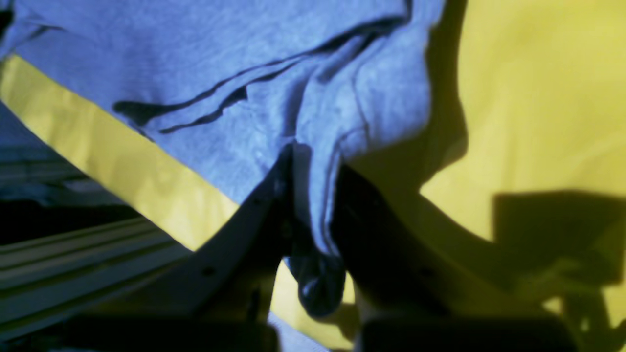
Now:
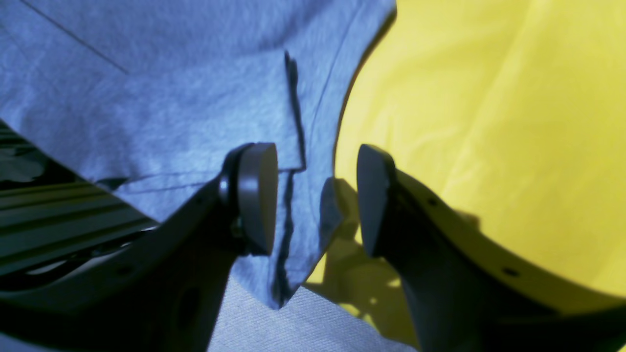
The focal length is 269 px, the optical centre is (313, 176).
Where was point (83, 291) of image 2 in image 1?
on the gripper
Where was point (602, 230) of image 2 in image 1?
out of view
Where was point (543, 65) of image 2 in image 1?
out of view
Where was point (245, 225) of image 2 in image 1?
on the gripper
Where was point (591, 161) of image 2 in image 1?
out of view
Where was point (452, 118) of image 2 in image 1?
out of view
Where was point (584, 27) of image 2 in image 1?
out of view
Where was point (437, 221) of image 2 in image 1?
on the gripper
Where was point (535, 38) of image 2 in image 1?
out of view
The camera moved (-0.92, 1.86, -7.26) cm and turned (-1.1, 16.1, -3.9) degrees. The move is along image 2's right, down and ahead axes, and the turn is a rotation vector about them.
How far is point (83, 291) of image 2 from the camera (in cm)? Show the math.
Same point in image 1: it moves with the camera, so can't triangulate
Depth by eye ≈ 4.8 cm
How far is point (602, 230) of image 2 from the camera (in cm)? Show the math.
Same point in image 1: out of view, so can't triangulate
Depth by eye ≈ 17.3 cm
